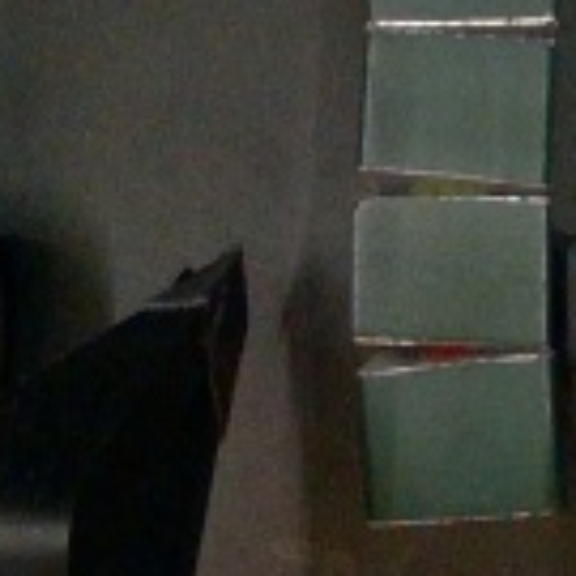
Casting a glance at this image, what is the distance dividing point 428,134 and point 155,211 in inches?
3.11

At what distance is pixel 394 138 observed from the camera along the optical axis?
0.124m

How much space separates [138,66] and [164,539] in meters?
0.098

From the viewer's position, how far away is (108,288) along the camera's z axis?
176 millimetres

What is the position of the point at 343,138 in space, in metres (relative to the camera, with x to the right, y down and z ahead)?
(0.014, -0.027, 0.162)

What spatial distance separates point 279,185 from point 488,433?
7.2 centimetres

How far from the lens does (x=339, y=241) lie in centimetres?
16.2

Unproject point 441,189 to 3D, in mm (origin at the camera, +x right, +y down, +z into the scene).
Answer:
(28, -14, 121)

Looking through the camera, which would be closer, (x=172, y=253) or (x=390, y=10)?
(x=390, y=10)

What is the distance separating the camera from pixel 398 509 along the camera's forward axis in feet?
0.401

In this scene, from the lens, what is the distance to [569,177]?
0.148 meters

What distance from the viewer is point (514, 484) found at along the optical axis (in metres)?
0.117

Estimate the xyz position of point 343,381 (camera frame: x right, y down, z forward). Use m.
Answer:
(0.013, 0.016, 0.162)

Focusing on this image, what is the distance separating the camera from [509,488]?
117mm

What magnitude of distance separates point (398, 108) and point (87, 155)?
0.091 m

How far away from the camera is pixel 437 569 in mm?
156

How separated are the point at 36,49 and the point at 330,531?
0.397 feet

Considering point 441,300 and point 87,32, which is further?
point 87,32

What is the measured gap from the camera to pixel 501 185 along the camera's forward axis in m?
0.118

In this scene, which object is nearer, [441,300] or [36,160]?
[441,300]

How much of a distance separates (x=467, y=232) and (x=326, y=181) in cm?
5.0
